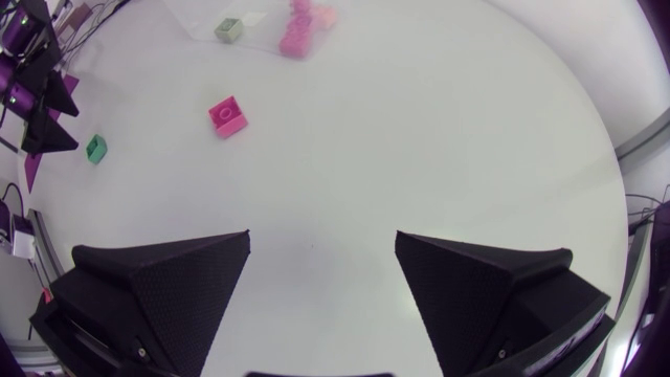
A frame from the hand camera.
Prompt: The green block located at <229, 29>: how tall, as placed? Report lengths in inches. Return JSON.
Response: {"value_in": 1.0}

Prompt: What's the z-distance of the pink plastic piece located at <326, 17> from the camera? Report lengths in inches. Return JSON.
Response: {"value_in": 10.6}

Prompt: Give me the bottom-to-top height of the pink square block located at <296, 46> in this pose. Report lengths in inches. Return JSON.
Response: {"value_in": 1.0}

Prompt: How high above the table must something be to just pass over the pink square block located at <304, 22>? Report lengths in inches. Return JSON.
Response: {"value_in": 1.0}

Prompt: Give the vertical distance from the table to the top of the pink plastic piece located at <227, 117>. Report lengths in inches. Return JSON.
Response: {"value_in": 0.9}

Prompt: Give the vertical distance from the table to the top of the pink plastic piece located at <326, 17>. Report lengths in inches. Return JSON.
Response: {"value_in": 1.1}

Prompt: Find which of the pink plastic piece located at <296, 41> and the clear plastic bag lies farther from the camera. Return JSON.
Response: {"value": "clear plastic bag"}

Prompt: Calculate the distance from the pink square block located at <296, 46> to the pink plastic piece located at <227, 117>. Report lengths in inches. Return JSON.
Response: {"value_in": 4.7}

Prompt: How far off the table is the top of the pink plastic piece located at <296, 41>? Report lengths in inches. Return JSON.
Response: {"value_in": 1.1}

